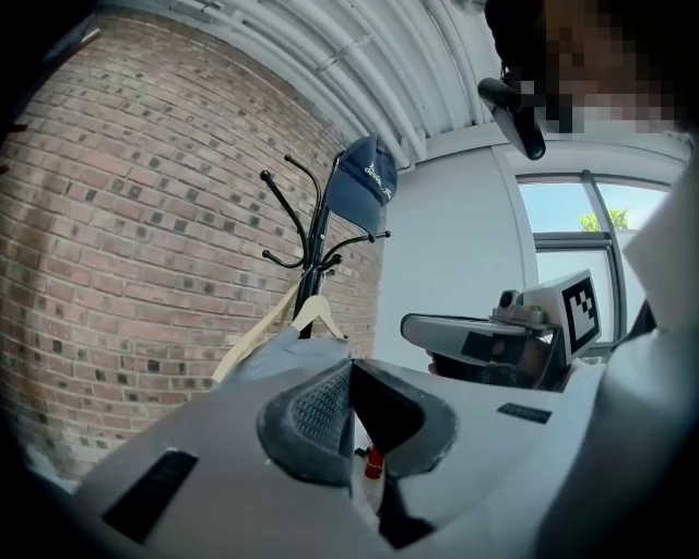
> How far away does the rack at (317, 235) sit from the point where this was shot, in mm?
roughly 433 mm
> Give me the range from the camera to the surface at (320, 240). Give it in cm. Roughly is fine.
roughly 43 cm
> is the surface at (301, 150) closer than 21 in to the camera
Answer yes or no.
no
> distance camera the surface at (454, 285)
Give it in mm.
roughly 1053 mm
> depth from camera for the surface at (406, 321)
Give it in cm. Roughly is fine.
roughly 15 cm
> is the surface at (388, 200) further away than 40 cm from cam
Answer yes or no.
no
